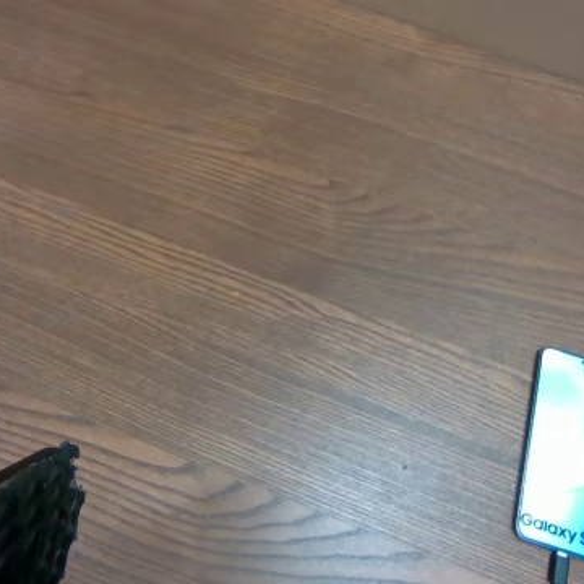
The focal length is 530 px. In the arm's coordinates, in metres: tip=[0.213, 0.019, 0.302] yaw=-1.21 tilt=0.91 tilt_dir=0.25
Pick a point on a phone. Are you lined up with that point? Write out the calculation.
Phone: at (568, 487)
Spot straight below the gripper: (268, 529)
Gap right in the image ≈ 0.229 m
Gap up in the image ≈ 0.031 m
Image right, in the arm's axes = (cos(yaw), sin(yaw)) = (cos(-1.21), sin(-1.21)) = (0.353, -0.936)
Image up, in the arm's axes = (-sin(yaw), cos(yaw)) = (0.936, 0.353)
Move = gap right × image right + gap up × image up = 0.229 × (0.353, -0.936) + 0.031 × (0.936, 0.353) = (0.110, -0.203) m
New position = tip + move = (0.213, 0.019) + (0.110, -0.203) = (0.323, -0.184) m
Distance to move = √(0.110² + (-0.203)²) = 0.231 m
Lined up (within 0.02 m)? 0.231 ≥ 0.02, so no
